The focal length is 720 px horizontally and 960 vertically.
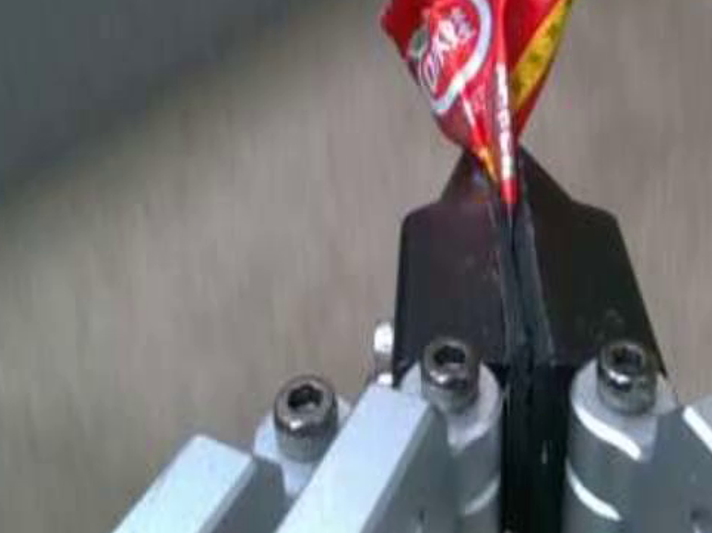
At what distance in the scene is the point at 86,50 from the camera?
1.720ft

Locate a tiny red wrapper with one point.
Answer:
[492, 24]

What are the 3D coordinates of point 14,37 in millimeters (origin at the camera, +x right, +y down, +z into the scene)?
(-227, -116, 492)

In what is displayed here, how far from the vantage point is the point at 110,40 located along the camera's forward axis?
1.737ft

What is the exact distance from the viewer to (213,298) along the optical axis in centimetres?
51.0

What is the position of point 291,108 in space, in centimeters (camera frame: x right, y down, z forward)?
(-5.1, -9.8, 58.9)

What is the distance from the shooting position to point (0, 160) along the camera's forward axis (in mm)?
537

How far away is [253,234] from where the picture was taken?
21.02 inches

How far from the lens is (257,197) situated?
54.8 centimetres

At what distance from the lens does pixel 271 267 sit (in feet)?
1.704

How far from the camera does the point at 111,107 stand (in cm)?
56.2
